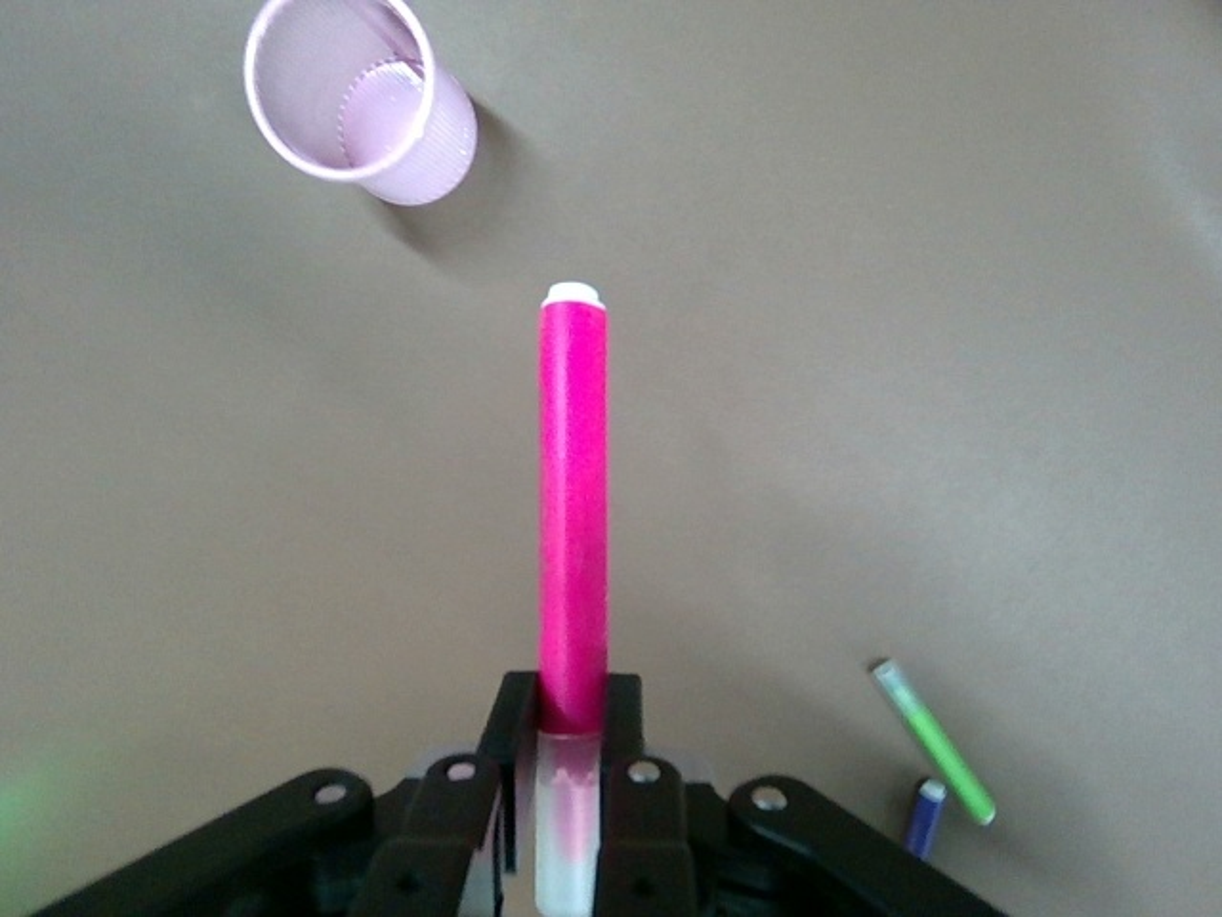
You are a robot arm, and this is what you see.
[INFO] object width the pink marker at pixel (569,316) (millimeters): 13
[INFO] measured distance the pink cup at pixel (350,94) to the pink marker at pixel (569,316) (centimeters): 35.3
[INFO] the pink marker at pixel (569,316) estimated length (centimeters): 9.3
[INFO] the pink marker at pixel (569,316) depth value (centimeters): 15.4
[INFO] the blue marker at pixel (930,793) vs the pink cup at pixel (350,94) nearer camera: pink cup
